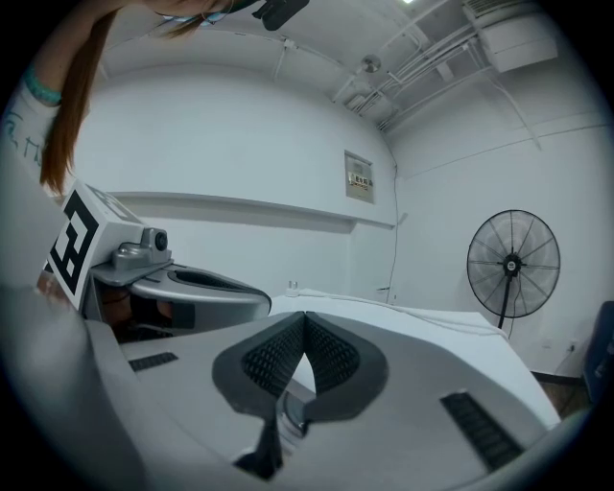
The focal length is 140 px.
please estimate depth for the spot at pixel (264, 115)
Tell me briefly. The estimated depth of the spot at pixel (264, 115) from the camera is 1023 millimetres.
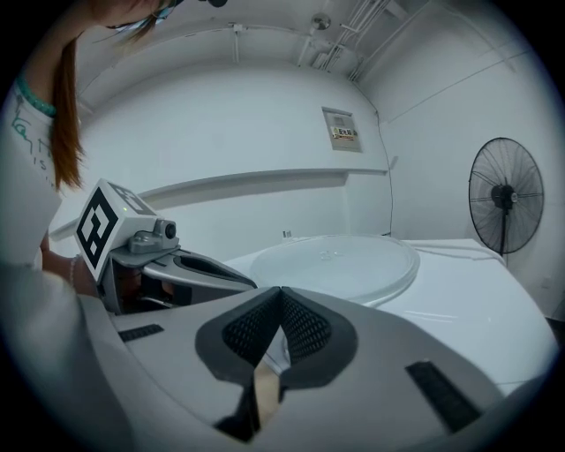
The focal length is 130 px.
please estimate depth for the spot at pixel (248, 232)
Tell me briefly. The estimated depth of the spot at pixel (248, 232) from the camera is 1177 millimetres.
